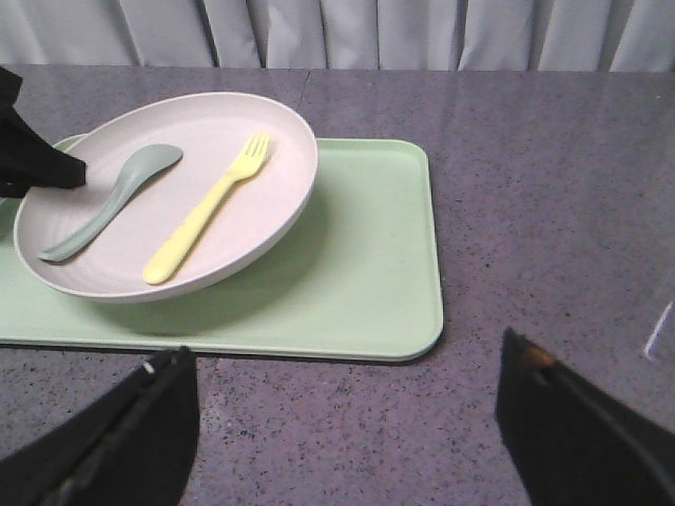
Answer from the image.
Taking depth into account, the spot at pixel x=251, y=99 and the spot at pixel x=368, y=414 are 29.6cm apart.
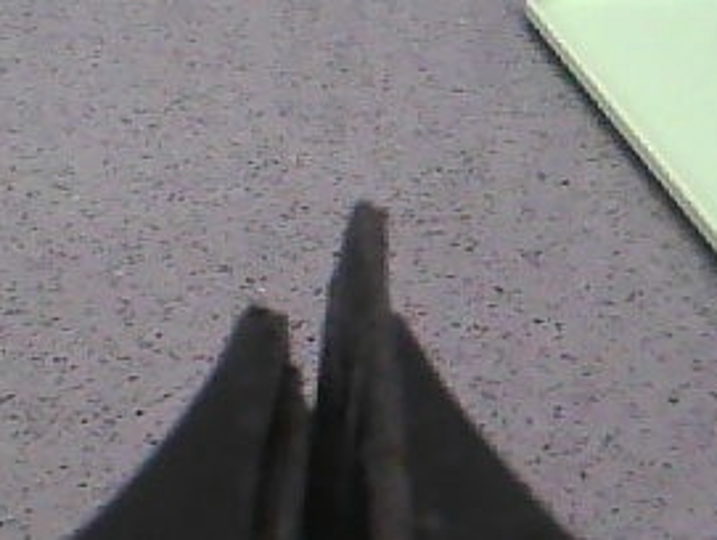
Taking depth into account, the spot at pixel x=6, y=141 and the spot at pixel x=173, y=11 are 12.4cm apart.
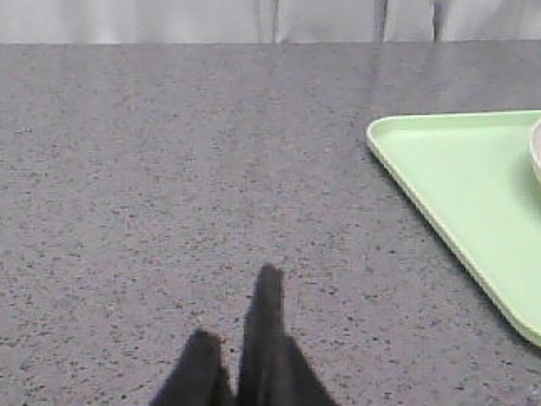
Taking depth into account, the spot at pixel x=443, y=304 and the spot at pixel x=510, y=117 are 25.0cm apart.
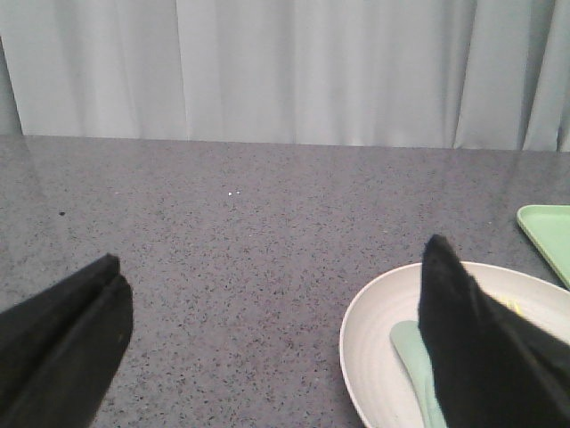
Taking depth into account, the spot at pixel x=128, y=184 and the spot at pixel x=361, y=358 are 40.5cm apart.
